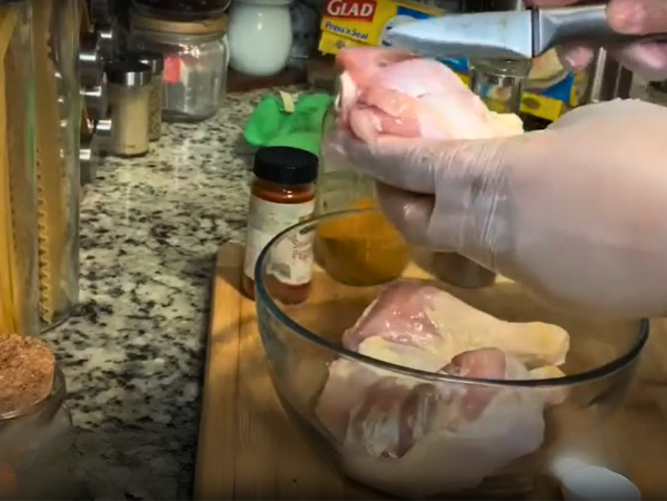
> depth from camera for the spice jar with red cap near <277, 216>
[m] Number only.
1.05
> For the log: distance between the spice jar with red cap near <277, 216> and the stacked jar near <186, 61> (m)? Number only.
0.46
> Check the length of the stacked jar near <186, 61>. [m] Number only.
0.12
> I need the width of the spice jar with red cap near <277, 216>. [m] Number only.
0.05
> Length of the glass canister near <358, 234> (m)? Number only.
0.13
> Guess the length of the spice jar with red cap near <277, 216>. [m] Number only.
0.11
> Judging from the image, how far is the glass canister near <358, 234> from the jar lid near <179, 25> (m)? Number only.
0.47
